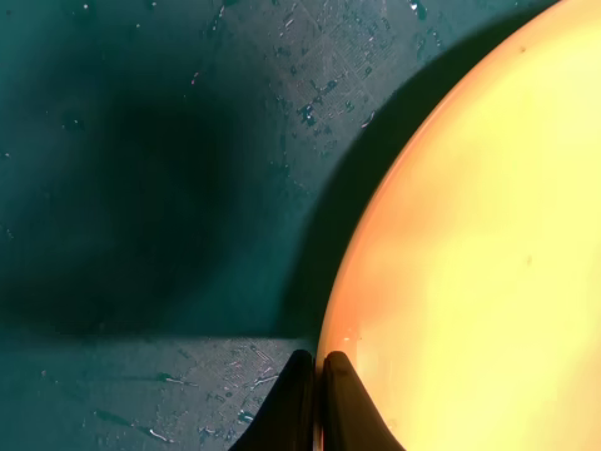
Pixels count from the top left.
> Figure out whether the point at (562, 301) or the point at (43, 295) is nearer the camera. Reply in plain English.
The point at (43, 295), by the look of it.
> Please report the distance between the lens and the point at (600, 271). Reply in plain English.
Somewhere near 4.5 inches.
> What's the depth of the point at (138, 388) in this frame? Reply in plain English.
I'd say 4.1 inches.
